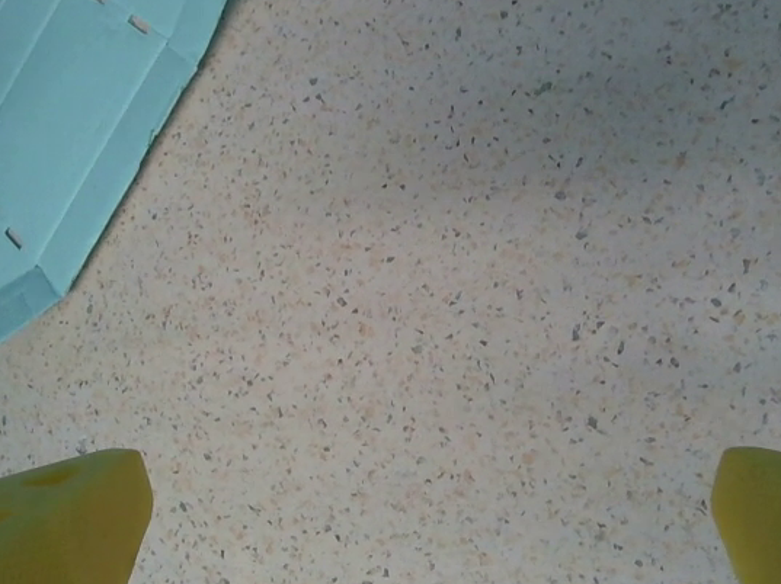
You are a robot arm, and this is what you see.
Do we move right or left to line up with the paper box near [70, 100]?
left
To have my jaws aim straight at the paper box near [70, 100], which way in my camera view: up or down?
up
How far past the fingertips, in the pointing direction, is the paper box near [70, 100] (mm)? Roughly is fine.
271
